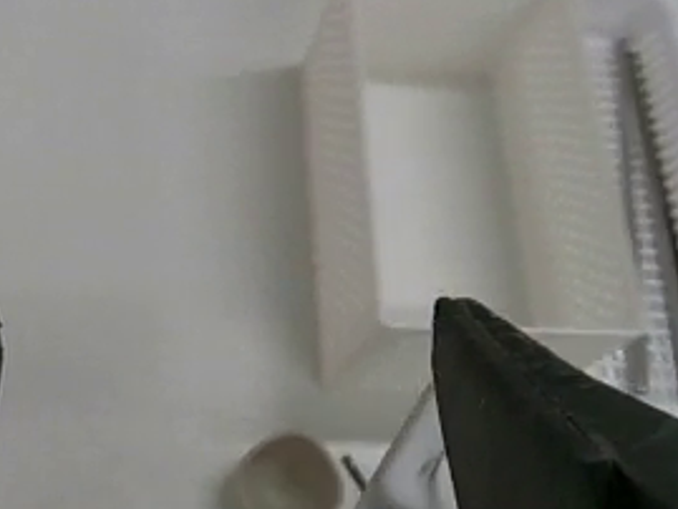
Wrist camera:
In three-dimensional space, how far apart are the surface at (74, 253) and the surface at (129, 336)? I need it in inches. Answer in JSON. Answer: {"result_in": 2}
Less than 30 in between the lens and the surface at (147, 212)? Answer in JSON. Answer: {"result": true}
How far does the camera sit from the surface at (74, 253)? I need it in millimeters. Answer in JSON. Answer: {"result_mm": 484}
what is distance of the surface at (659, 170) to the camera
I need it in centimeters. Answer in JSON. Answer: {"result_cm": 59}
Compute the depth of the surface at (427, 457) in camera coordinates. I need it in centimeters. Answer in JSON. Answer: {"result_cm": 22}
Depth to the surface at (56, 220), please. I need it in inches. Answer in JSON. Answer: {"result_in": 19}
